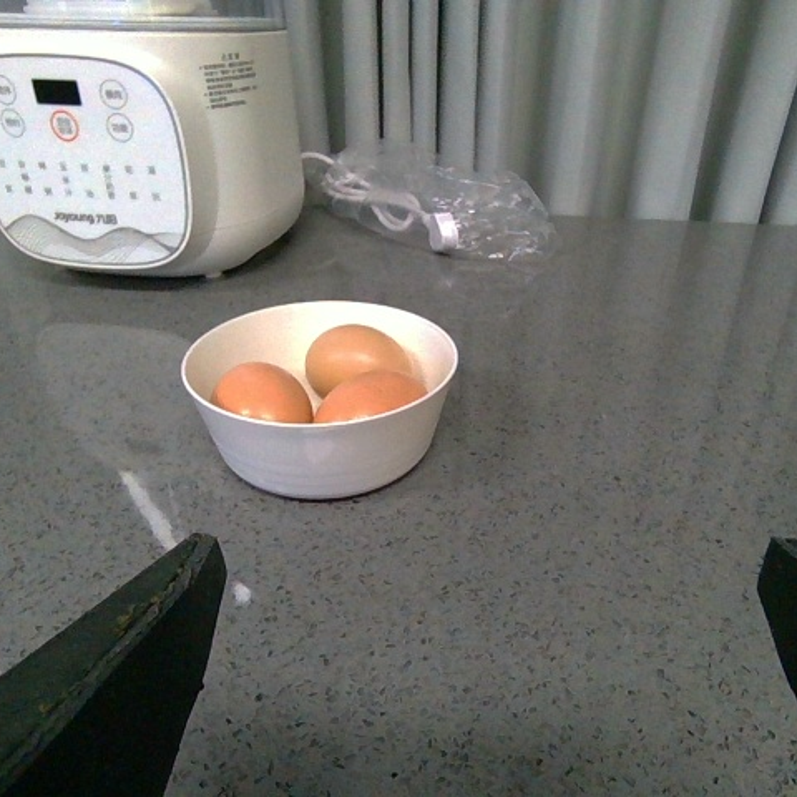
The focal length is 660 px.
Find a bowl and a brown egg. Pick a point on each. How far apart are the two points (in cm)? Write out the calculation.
Bowl: at (294, 460), depth ≈ 25.5 cm
Brown egg: at (261, 391), depth ≈ 27.2 cm
Gap across the image ≈ 3.2 cm
Depth gap = 27.2 - 25.5 = 1.7 cm
Total distance = √(gap across the image² + depth gap²) = √(3.2² + 1.7²) = 3.6 cm
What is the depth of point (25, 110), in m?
0.410
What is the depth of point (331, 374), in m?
0.308
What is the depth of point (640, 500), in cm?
28.3
